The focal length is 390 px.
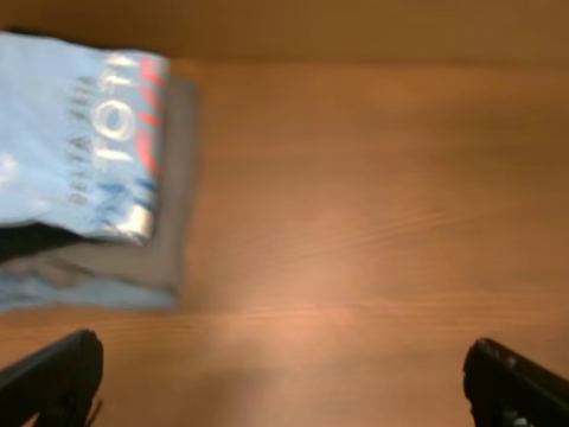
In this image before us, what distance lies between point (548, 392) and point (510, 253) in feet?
1.83

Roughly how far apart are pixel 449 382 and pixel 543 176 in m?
0.35

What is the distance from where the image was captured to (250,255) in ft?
1.65

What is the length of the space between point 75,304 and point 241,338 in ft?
0.66

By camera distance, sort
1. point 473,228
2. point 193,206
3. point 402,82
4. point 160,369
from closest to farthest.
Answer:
point 160,369 → point 193,206 → point 473,228 → point 402,82

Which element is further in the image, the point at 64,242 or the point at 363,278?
the point at 363,278

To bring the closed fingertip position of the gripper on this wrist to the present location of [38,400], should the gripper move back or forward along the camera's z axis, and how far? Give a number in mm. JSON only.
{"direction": "back", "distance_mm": 23}

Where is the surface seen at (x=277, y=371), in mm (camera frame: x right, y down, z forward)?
(-8, 191, 463)

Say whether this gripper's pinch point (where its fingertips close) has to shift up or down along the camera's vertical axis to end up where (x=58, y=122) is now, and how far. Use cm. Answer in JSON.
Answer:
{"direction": "up", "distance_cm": 12.7}

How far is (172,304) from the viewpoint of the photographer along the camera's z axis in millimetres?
468

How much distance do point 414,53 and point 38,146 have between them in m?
0.54

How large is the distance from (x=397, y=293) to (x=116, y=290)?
1.152 ft

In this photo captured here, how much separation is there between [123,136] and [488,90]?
1.876ft

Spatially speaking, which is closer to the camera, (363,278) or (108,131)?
(108,131)

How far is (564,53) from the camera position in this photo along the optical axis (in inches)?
25.20

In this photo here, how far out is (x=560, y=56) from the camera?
642 mm

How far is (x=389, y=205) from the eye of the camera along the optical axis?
1.799 feet

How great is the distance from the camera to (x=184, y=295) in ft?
1.56

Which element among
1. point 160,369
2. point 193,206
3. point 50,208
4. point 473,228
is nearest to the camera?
point 50,208

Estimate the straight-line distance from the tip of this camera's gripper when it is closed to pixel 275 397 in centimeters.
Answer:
40.3

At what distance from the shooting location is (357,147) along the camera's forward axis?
57.0 centimetres

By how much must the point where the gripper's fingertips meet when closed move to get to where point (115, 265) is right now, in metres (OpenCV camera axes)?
(-0.184, 0.022, 0.324)

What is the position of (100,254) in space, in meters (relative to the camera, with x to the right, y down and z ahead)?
(-0.199, 0.044, 0.414)

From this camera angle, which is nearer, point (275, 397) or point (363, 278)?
point (275, 397)

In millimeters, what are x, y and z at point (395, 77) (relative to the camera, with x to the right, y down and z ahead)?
(178, -218, 617)

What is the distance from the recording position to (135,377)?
441 millimetres

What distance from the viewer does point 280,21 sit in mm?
520
